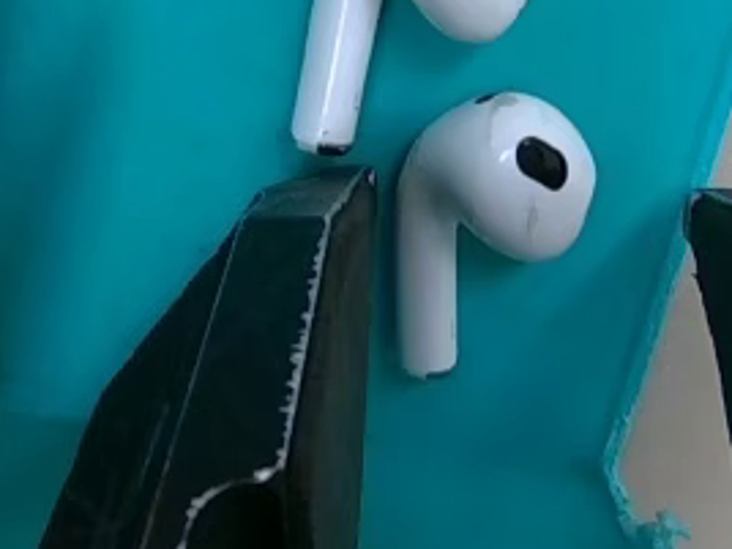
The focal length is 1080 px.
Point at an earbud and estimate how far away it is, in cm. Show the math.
Pixel: (490, 192)
Edge pixels: (399, 288), (565, 118)
Size in the image = √((565 - 399)² + (288 - 118)²) = 238 px
Real size ≈ 2.3 cm
Distance = focal length × real size / size in the image = 1080 × 2.3 / 238 = 10.4 cm
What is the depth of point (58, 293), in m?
0.103
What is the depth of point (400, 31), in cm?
10.1
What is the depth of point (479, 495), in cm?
11.0
